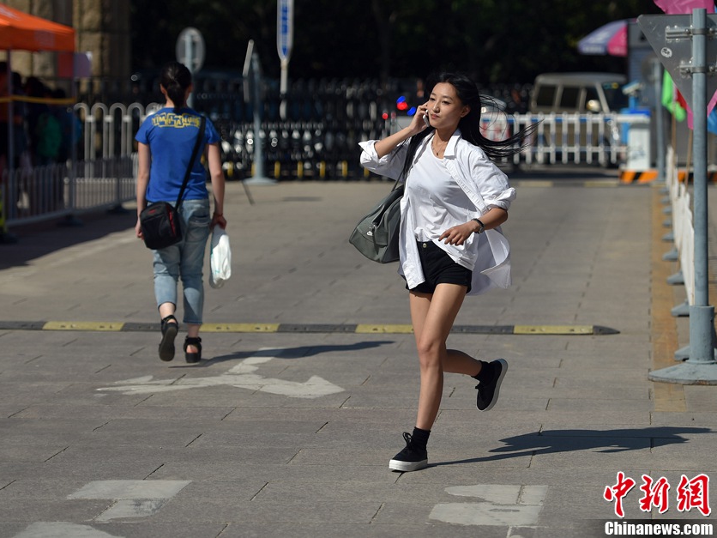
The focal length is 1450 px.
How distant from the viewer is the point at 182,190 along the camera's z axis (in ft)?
28.5

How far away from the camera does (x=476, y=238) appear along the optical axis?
6.24 m

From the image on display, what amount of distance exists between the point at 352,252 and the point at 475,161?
8950mm

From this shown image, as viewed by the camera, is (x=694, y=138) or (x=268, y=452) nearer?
(x=268, y=452)

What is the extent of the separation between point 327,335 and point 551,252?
5.56m

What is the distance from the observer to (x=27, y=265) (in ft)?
45.3

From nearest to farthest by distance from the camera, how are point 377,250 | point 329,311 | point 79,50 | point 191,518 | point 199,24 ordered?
point 191,518 < point 377,250 < point 329,311 < point 79,50 < point 199,24

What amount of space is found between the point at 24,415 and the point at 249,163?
62.1ft

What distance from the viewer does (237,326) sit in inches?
403

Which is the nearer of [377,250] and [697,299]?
[377,250]

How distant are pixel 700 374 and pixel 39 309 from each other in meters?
5.28

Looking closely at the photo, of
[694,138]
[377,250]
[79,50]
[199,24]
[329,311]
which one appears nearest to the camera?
[377,250]

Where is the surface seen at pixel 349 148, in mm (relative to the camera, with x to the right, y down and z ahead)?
(-161, -2167, 26047)

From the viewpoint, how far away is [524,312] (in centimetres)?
1081

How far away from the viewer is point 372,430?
685cm

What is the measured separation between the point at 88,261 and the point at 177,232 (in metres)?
5.93

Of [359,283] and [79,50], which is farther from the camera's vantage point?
[79,50]

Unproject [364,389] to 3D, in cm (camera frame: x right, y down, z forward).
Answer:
(3, 66, 793)

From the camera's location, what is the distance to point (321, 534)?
5.03 m

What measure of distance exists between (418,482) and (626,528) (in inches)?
41.4

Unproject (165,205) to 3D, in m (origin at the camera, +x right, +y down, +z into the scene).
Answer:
(-1.14, -0.37, 8.56)

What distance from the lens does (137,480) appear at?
5843 mm

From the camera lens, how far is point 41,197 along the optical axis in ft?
56.2
